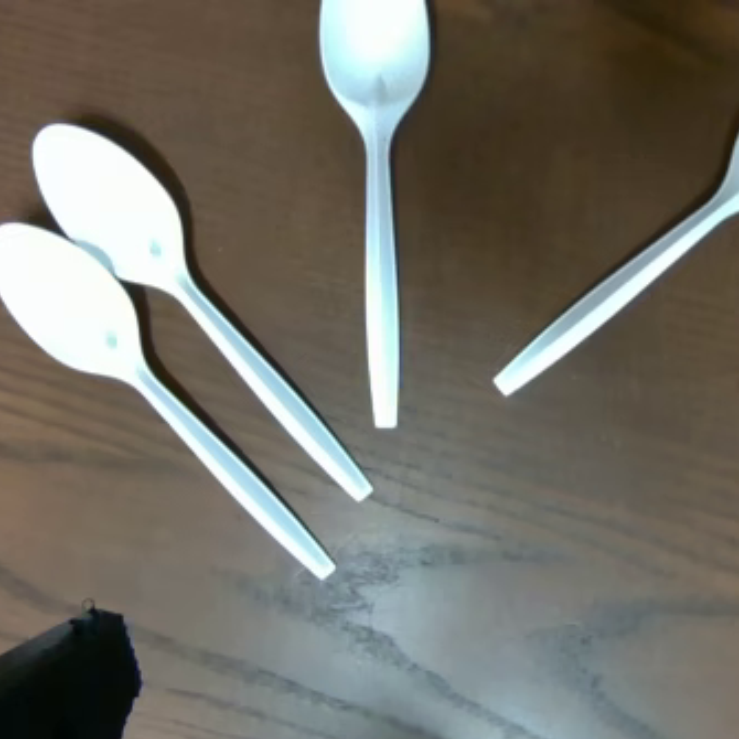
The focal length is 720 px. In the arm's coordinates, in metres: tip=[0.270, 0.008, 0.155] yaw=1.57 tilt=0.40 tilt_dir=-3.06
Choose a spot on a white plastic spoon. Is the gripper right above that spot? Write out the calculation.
White plastic spoon: at (111, 206)
Going straight down, the gripper lands at: (469, 463)
Gap right in the picture ≈ -0.128 m
Gap up in the picture ≈ 0.090 m
Picture right, in the arm's axes = (cos(yaw), sin(yaw)) = (cos(1.57), sin(1.57)) = (0.001, 1.000)
Picture up, in the arm's axes = (-sin(yaw), cos(yaw)) = (-1.000, 0.001)
Move = gap right × picture right + gap up × picture up = -0.128 × (0.001, 1.000) + 0.090 × (-1.000, 0.001) = (-0.090, -0.128) m
Target = tip + move = (0.270, 0.008) + (-0.090, -0.128) = (0.180, -0.120) m
Distance to move = √((-0.090)² + (-0.128)²) = 0.156 m
Lined up (within 0.02 m)? 0.156 ≥ 0.02, so no
